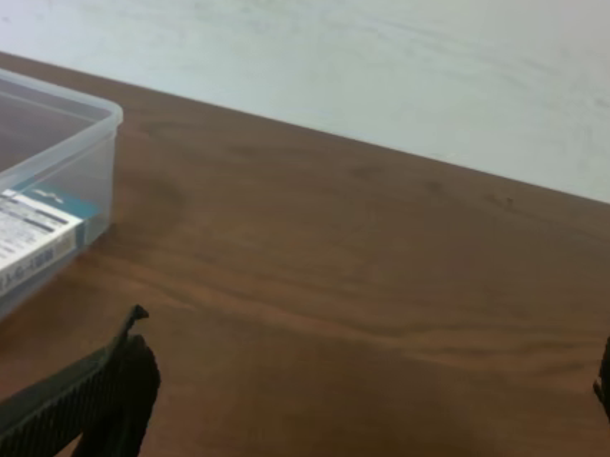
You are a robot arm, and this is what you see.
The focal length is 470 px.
Would you need to slide right to line up with the container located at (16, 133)? Write 1 for yes and 0 for no. 0
Project the fingertip-to-container vector onto the approach axis: how long is it (millimetres)? No need to be exact. Number only. 253
